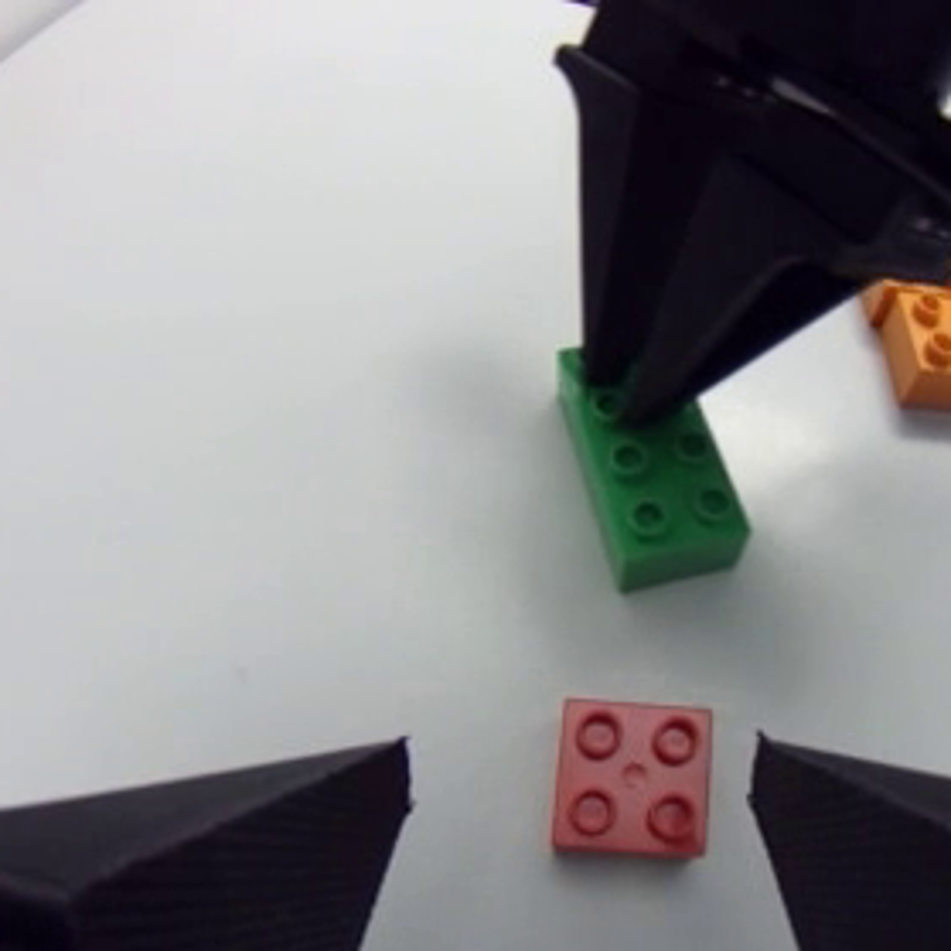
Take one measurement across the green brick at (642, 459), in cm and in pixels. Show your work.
Real size ≈ 3.2 cm
Edge pixels: (587, 477), (710, 439)
Size in the image = √((710 − 587)² + (477 − 439)²) = 129 px
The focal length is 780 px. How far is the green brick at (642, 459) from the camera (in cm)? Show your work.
Distance = focal length × real size ÷ size in the image = 780 × 3.2 ÷ 129 = 19.3 cm
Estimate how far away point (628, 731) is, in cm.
15.6
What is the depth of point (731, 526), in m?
0.178
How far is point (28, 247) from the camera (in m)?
0.253
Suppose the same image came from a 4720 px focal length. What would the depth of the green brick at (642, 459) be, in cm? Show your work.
Distance = focal length × real size ÷ size in the image = 4720 × 3.2 ÷ 129 = 117.1 cm
